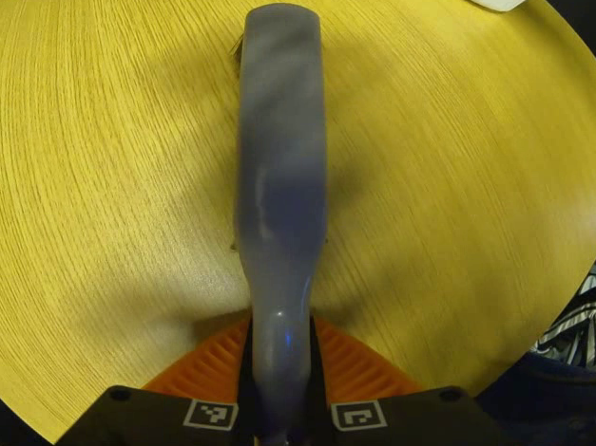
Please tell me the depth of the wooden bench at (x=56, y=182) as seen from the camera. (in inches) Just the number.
4.7
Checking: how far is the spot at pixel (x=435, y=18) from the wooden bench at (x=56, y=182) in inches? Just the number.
10.9
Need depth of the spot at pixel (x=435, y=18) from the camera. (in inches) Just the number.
6.3
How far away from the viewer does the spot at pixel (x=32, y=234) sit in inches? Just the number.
4.6
